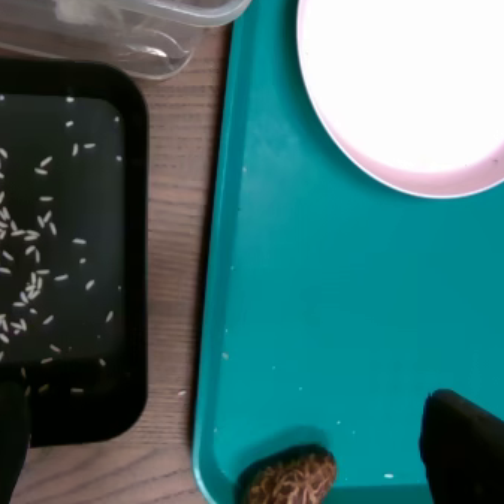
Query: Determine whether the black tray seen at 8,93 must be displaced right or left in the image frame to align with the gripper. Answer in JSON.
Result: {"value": "right"}
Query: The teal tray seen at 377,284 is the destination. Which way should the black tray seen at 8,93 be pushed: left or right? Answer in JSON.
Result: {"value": "right"}
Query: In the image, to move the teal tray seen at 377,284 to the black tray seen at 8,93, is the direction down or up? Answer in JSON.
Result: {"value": "up"}
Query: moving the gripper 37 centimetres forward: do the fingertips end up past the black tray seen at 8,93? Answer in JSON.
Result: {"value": true}
